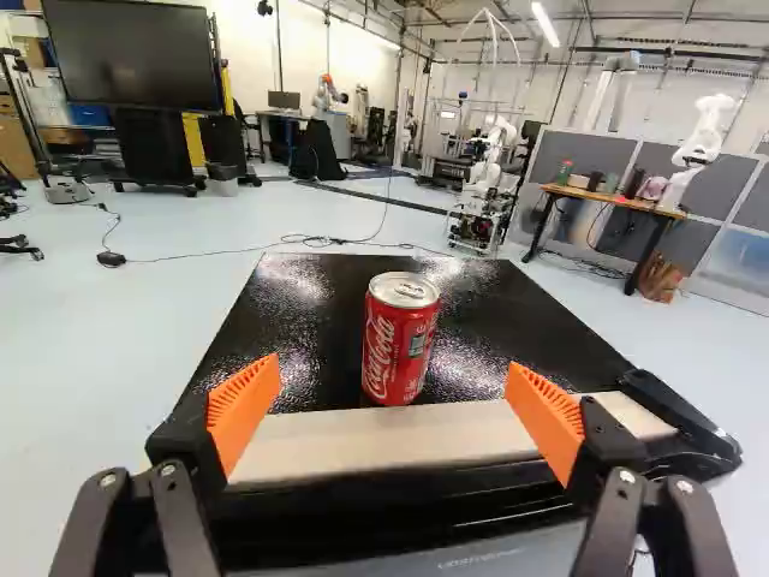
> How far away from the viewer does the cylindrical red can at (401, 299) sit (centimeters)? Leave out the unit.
20.5
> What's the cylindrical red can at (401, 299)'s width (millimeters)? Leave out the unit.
53
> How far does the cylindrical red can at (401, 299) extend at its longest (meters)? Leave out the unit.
0.111
